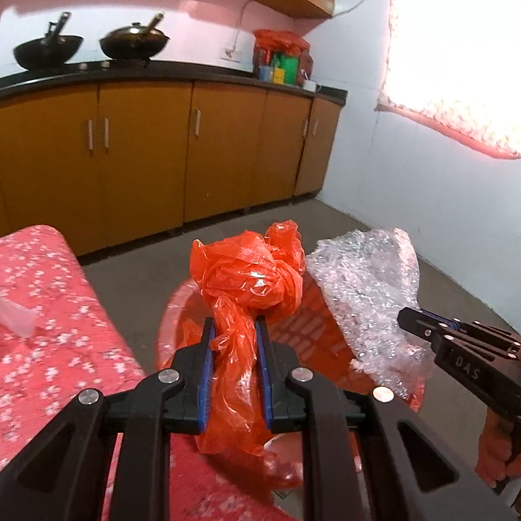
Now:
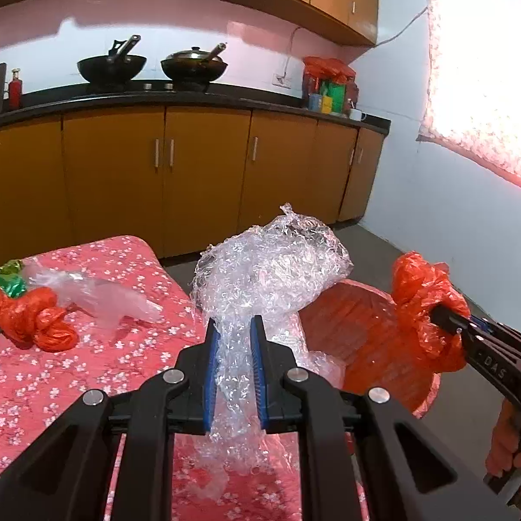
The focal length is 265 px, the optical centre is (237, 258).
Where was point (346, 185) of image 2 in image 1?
[301, 158]
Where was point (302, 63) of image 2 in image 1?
[253, 36]
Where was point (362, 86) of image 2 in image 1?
[317, 58]
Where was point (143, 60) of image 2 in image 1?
[79, 40]
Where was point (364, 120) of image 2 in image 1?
[318, 91]
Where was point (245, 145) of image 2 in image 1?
[187, 119]
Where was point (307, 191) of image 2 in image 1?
[259, 165]
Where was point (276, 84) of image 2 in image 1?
[225, 58]
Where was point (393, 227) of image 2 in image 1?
[353, 199]
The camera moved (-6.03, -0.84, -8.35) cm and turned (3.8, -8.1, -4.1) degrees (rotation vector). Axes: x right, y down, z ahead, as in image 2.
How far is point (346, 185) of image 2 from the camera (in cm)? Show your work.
In image 1: (301, 158)
Lens distortion: too large to triangulate
Depth by eye ≈ 158.7 cm
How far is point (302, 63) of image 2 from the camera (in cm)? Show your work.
In image 1: (253, 36)
Lens distortion: too large to triangulate
Depth by eye ≈ 153.9 cm
